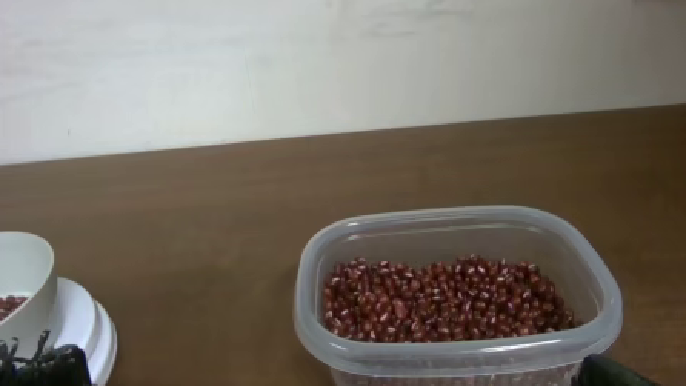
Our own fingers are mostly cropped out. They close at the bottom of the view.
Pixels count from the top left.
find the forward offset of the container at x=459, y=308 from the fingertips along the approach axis Around 0.158 meters to go.
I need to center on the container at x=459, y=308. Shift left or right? Right, that's it.
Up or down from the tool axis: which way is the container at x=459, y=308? It's down in the gripper's frame.
